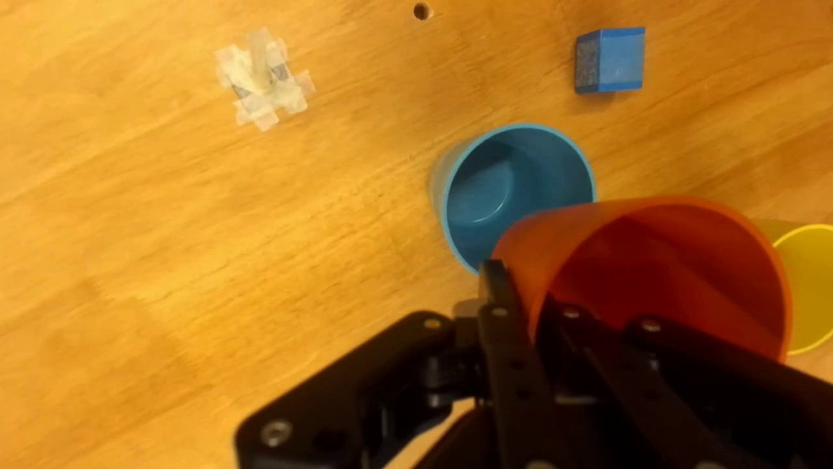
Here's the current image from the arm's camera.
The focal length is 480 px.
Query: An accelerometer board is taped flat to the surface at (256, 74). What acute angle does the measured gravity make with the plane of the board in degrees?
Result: 89 degrees
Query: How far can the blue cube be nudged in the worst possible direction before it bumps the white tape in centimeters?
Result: 15.8 centimeters
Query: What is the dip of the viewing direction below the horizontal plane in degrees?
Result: 73 degrees
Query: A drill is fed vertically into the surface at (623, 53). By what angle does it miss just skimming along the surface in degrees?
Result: 88 degrees
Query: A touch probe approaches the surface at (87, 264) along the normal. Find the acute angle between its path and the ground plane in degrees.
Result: 90 degrees
